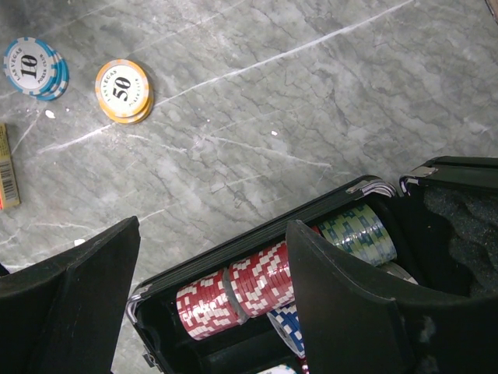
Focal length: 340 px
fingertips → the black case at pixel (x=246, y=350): 17.0cm
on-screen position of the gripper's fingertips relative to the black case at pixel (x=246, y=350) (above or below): above
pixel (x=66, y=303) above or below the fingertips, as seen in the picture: below
